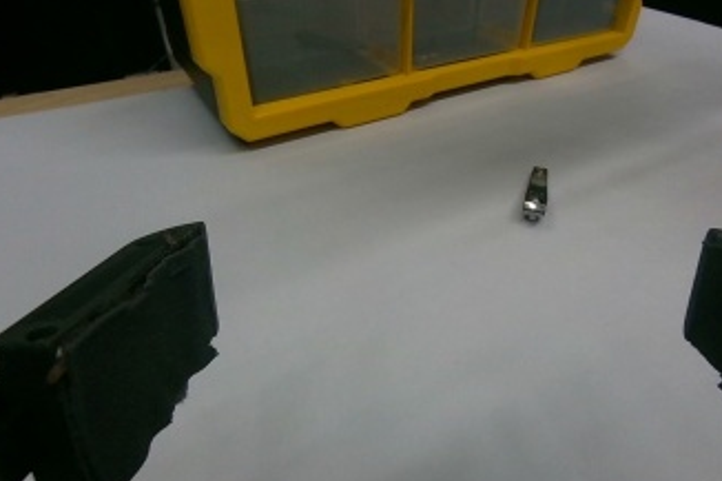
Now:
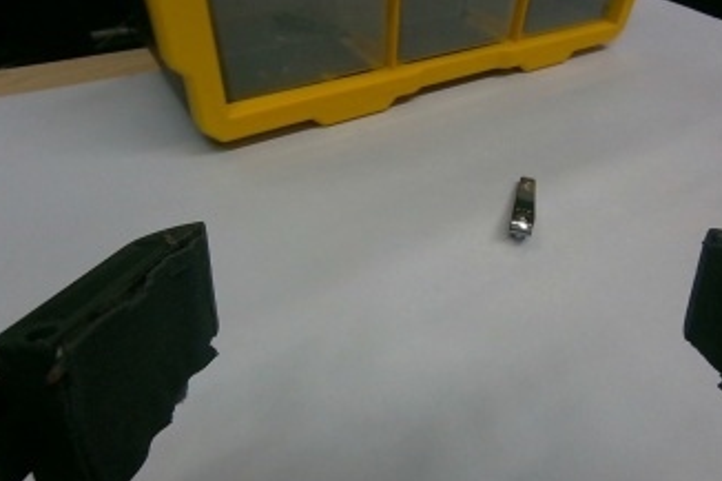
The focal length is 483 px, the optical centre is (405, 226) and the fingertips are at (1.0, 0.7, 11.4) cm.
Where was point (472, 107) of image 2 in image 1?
[485, 110]
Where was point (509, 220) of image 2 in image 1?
[522, 202]
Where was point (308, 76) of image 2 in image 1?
[328, 82]
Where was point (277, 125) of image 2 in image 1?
[300, 126]
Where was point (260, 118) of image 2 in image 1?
[283, 119]
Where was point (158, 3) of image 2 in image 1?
[192, 8]
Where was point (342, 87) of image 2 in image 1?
[360, 90]
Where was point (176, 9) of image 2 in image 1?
[208, 14]
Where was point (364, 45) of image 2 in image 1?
[380, 54]
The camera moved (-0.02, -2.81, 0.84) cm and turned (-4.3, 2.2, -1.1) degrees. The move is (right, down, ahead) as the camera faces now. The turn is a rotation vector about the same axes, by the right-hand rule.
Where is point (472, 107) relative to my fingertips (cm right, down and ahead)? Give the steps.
Match in image 1: (485, 110)
Lens distortion: small
With the camera's turn undone = (485, 110) rotated by (4.3, -2.2, 1.1) degrees = (470, 73)
Disparity in y = 73 - 107 = -34 px
Pixels from centre = 73 - 226 = -153 px
Depth = (focal length × move down - pixels from centre × move ahead) / disparity = (483 × (-2.81) - (-153) × 0.84) / (-34) = (-1357.23 - (-128.52)) / (-34) = -1228.71 / (-34) = 36.1 cm
Right of the camera = (x - centre x) × depth / focal length = (472 - 405) × 36.1 / 483 = 5.0 cm
Down from the camera = (y - centre y) × depth / focal length = (107 - 226) × 36.1 / 483 = -8.9 cm
From the fingertips = (right, down, depth) - fingertips = (5.0, -8.9, 36.1) - (1.0, 0.7, 11.4) = (4.0, -9.6, 24.7) cm
Is that point where the fingertips would close? no
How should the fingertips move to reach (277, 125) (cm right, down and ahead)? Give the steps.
Match in image 1: (300, 126)
Lens distortion: small
With the camera's turn undone = (300, 126) rotated by (4.3, -2.2, 1.1) degrees = (281, 84)
Disparity in y = 84 - 125 = -41 px
Pixels from centre = 84 - 226 = -142 px
Depth = (focal length × move down - pixels from centre × move ahead) / disparity = (483 × (-2.81) - (-142) × 0.84) / (-41) = (-1357.23 - (-119.28)) / (-41) = -1237.95 / (-41) = 30.2 cm
Right of the camera = (x - centre x) × depth / focal length = (277 - 405) × 30.2 / 483 = -8.0 cm
Down from the camera = (y - centre y) × depth / focal length = (125 - 226) × 30.2 / 483 = -6.3 cm
From the fingertips = (right, down, depth) - fingertips = (-8.0, -6.3, 30.2) - (1.0, 0.7, 11.4) = (-9.0, -7.0, 18.8) cm
Is that point where the fingertips would close? no
